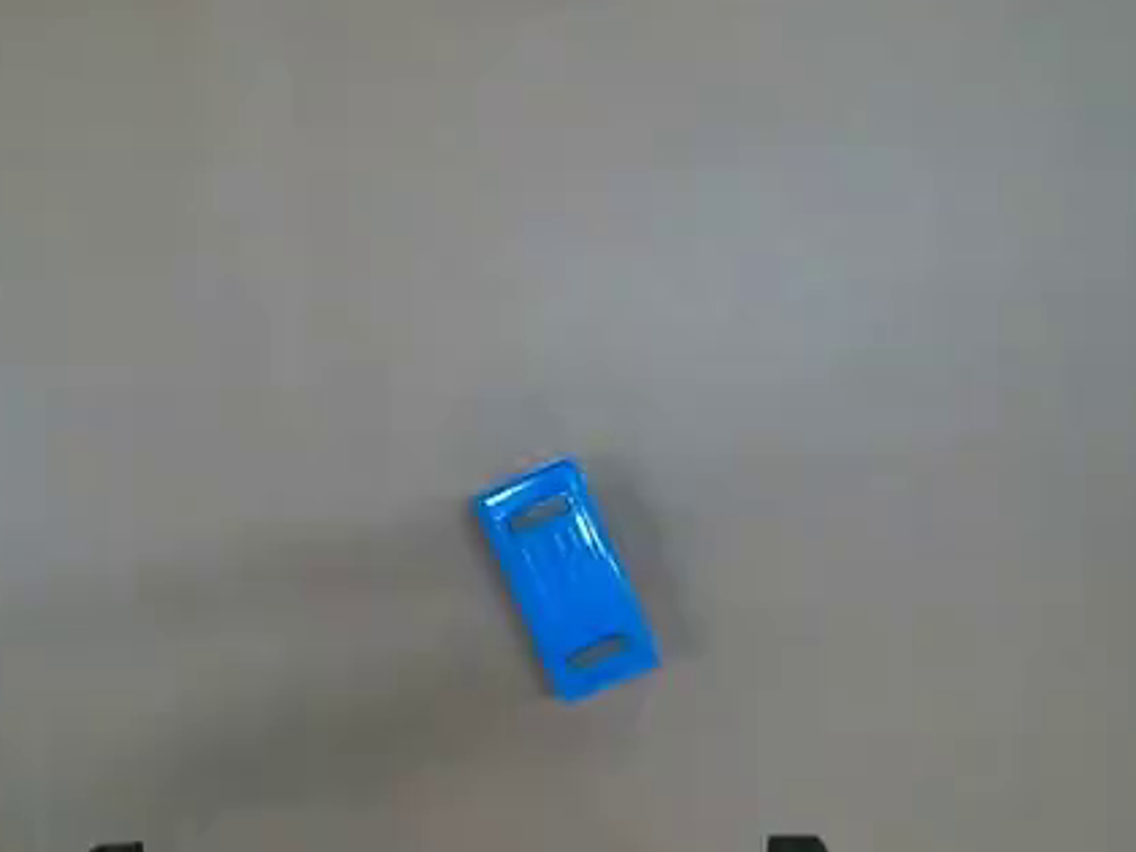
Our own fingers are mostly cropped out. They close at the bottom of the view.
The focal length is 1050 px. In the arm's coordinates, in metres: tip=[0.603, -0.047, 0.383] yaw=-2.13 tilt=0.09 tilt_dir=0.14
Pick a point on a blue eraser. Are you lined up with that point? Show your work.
Blue eraser: at (572, 593)
Where the gripper would land: (550, 558)
Gap right in the picture: about 0.010 m
Gap up in the picture: about -0.016 m
Picture right, in the arm's axes = (cos(yaw), sin(yaw)) = (cos(-2.13), sin(-2.13)) = (-0.531, -0.848)
Picture up, in the arm's axes = (-sin(yaw), cos(yaw)) = (0.848, -0.531)
Move = gap right * picture right + gap up * picture up = 0.010 * (-0.531, -0.848) + (-0.016) * (0.848, -0.531) = (-0.019, 0.000) m
Target = tip + move = (0.603, -0.047) + (-0.019, 0.000) = (0.584, -0.047) m
Distance to move = sqrt((-0.019)^2 + 0.000^2) = 0.019 m
Lined up (within 0.02 m)? 0.019 < 0.02, so yes
